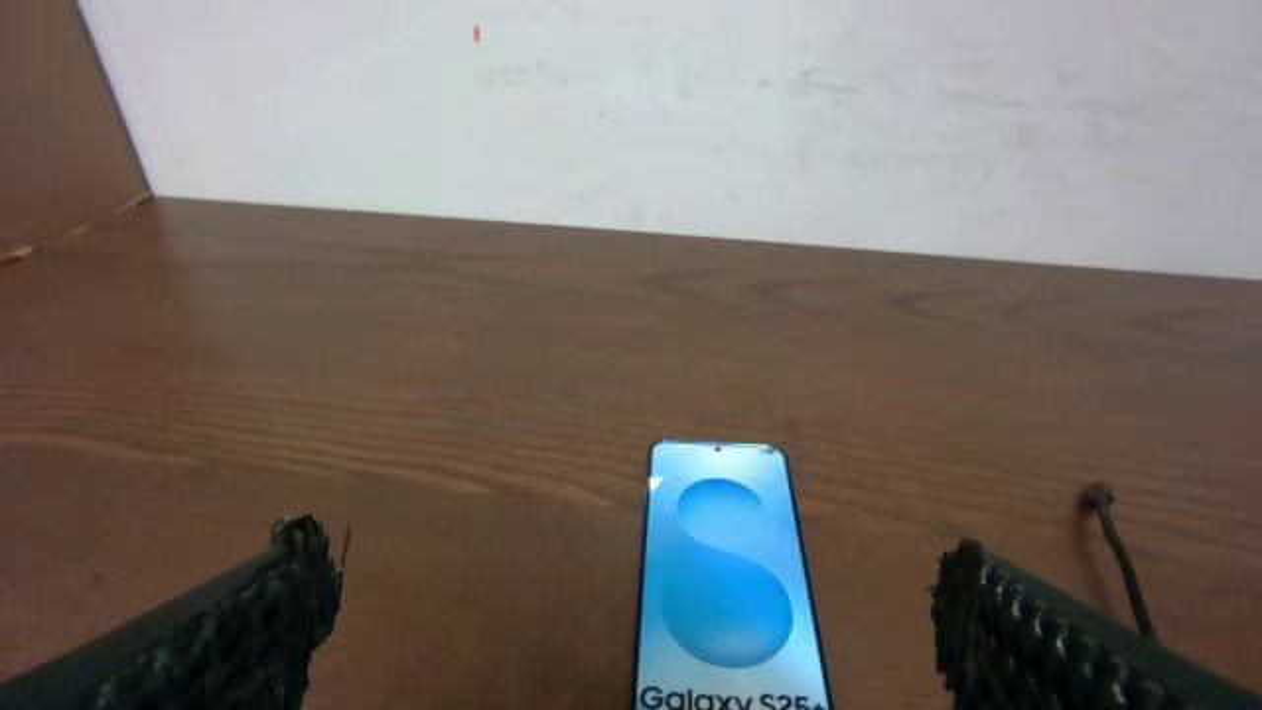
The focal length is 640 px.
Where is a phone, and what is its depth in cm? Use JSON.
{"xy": [730, 649], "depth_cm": 25.2}
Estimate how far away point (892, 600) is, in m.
0.283
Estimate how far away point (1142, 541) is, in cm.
31.8
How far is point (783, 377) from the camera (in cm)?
42.3
